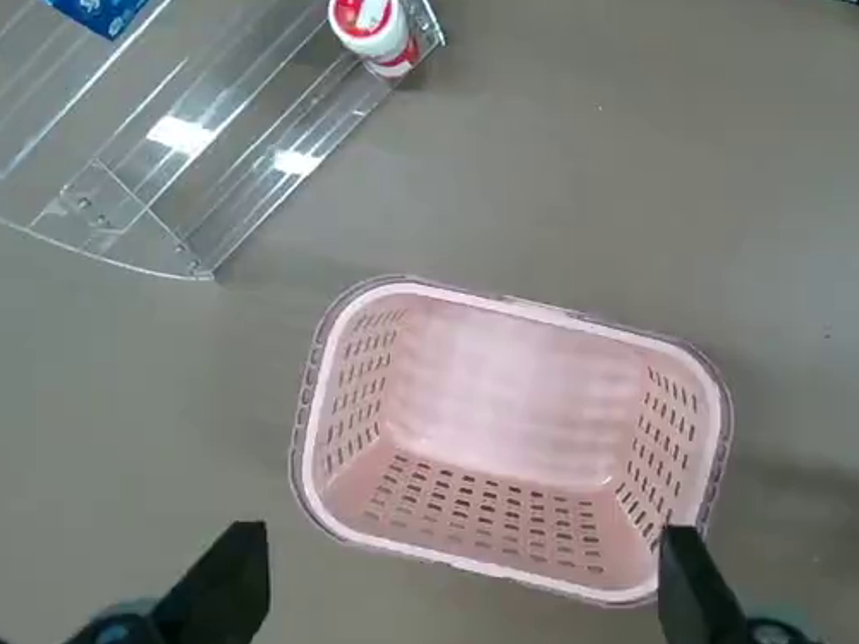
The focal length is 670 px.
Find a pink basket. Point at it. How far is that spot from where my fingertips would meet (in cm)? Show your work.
Where the fingertips would meet: at (467, 534), depth ≈ 15.6 cm
Pink basket: at (512, 438), depth ≈ 64.0 cm
Ahead = object depth - fingertip depth = 64.0 - 15.6 = 48.4 cm
Right of the fingertips ≈ 1.8 cm
Down from the fingertips ≈ 6.5 cm
Straight-line distance = sqrt(ahead^2 + right^2 + down^2) = sqrt(48.4^2 + 1.8^2 + 6.5^2) = 48.9 cm
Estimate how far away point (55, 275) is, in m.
0.64
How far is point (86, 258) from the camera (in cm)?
64.2
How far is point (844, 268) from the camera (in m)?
0.62
